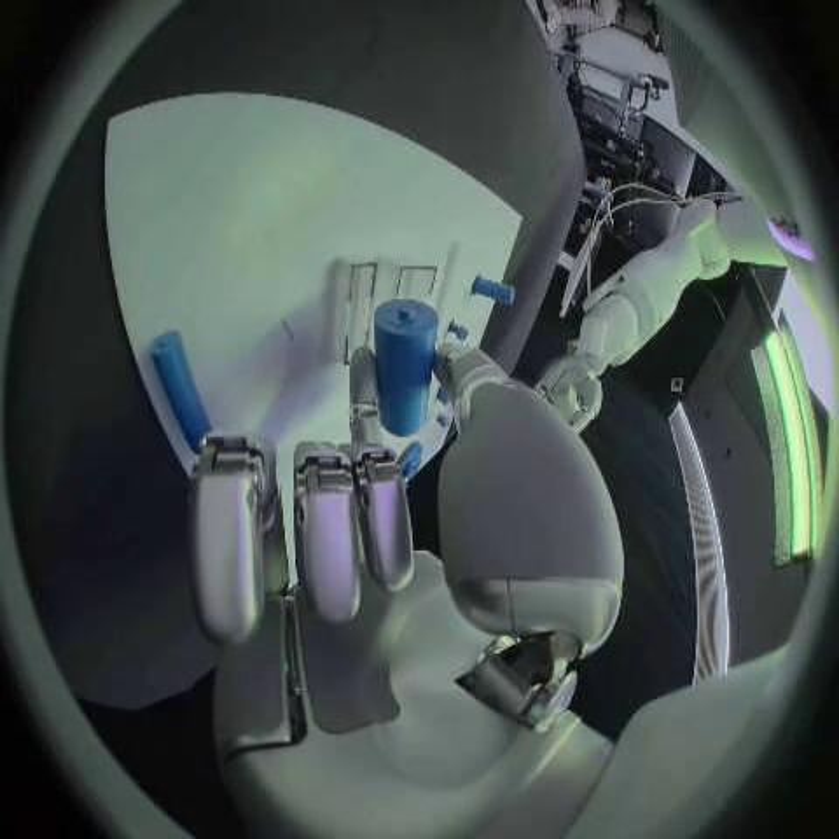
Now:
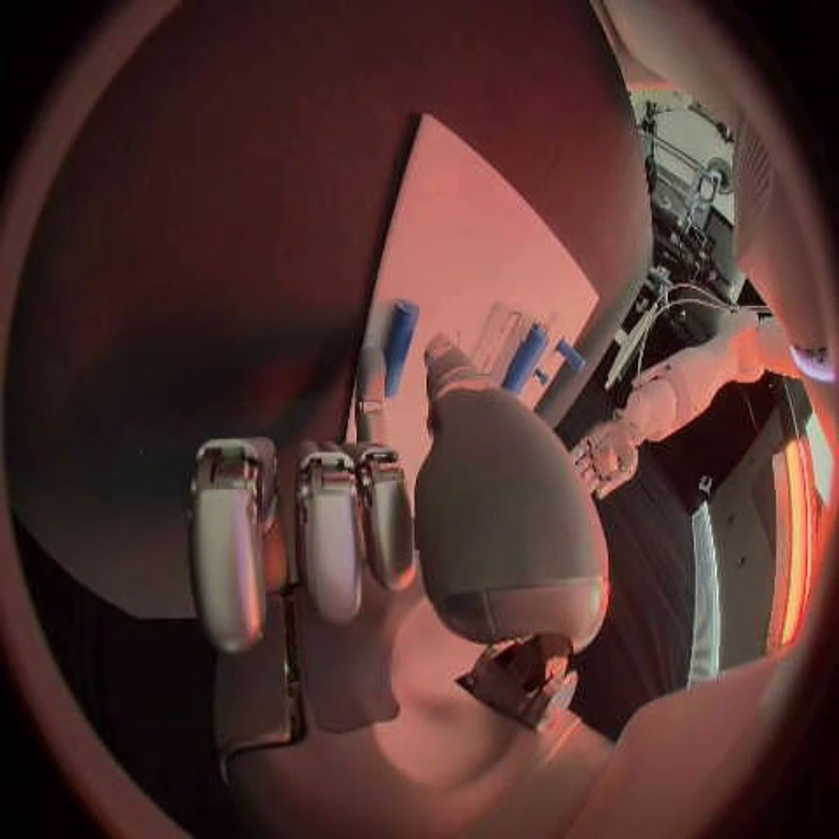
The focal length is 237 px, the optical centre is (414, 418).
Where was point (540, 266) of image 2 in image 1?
[403, 189]
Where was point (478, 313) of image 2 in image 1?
[308, 288]
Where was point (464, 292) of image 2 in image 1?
[267, 272]
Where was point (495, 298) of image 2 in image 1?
[331, 256]
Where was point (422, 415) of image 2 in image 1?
[289, 436]
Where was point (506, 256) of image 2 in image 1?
[324, 194]
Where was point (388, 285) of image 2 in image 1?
[148, 325]
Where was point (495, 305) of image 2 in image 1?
[335, 265]
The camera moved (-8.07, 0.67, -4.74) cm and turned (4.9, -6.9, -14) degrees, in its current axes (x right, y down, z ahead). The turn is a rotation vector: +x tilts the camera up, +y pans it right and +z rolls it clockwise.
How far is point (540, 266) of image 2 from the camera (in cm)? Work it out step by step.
Same point in image 1: (403, 189)
Lens distortion: too large to triangulate
Estimated depth: about 18.5 cm
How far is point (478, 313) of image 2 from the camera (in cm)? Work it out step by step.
Same point in image 1: (308, 288)
Lens distortion: too large to triangulate
Estimated depth: about 17.7 cm
